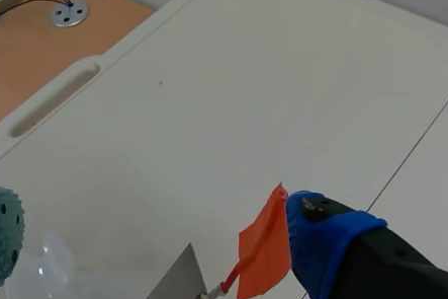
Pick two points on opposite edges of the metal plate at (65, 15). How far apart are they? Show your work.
Real size ≈ 7.1 cm
Edges: (51, 17), (88, 9)
Apparent size = sqrt((88 - 51)^2 + (17 - 9)^2) = 38 px
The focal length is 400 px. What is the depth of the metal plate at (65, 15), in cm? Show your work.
Depth = focal length * real size / apparent size = 400 * 7.1 / 38 = 74.7 cm
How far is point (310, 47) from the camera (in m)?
0.362
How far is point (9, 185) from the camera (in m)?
0.320
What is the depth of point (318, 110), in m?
0.329
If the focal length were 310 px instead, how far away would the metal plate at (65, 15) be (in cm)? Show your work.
Depth = focal length * real size / apparent size = 310 * 7.1 / 38 = 57.9 cm
